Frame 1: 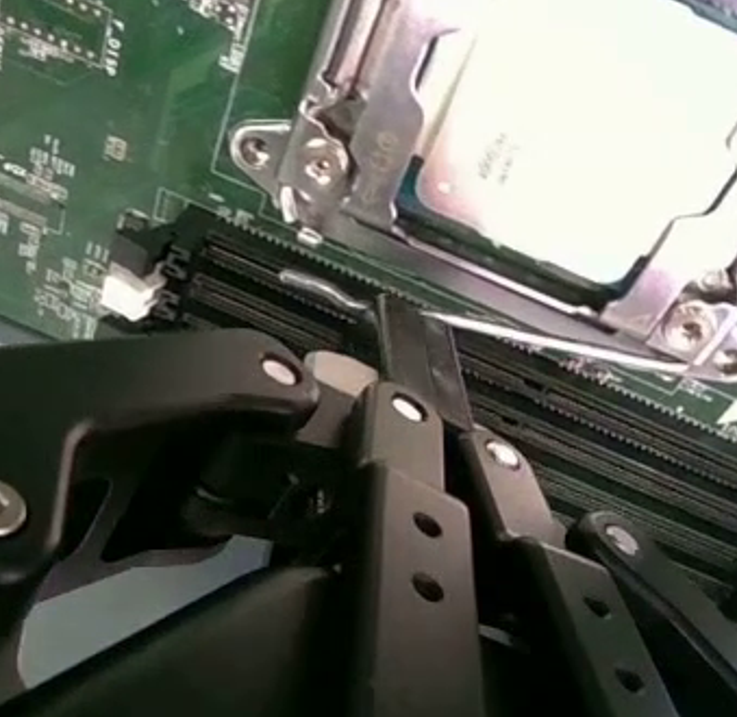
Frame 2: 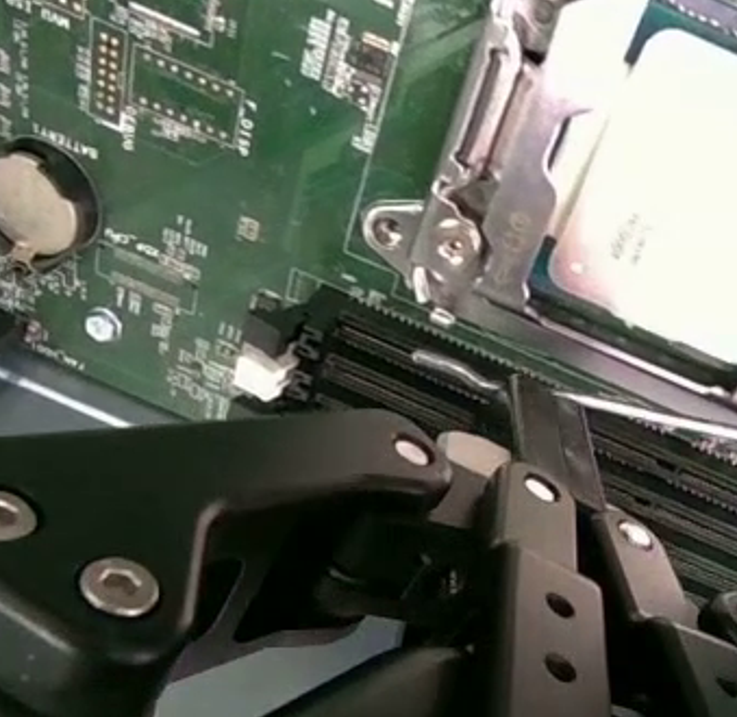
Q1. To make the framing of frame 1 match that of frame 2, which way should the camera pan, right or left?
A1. left

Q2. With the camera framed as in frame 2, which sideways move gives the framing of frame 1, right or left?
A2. right

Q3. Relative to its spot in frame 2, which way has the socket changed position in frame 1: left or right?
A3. left

